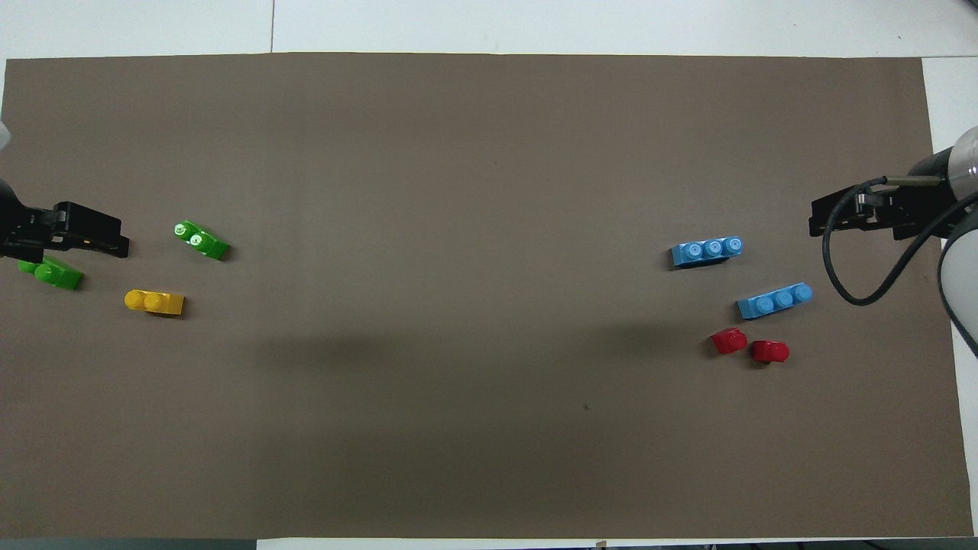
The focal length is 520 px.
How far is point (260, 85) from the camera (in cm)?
88.9
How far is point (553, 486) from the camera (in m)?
0.82
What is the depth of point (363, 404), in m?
0.84
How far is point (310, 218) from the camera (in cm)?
87.5
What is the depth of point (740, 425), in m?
0.84
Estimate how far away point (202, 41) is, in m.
0.91
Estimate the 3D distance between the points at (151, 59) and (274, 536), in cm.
82.0
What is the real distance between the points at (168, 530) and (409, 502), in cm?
37.3
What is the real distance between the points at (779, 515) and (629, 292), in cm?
41.3
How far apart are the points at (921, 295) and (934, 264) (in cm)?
5.6
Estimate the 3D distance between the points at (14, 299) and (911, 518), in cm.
146.9
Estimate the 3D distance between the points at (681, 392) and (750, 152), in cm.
41.9
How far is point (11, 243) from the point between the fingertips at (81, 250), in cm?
9.5
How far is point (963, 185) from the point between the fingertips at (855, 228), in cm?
18.4
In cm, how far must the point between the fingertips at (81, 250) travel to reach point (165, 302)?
28.4
